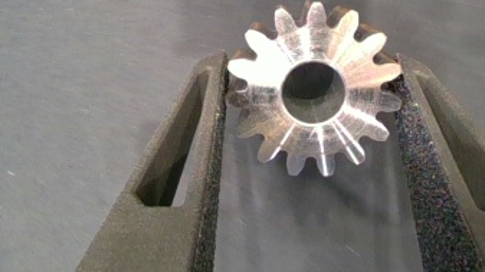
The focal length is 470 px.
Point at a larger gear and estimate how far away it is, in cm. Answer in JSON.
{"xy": [308, 104], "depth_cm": 12.6}
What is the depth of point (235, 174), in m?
0.164
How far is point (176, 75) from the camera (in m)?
0.157
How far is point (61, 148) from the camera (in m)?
0.163
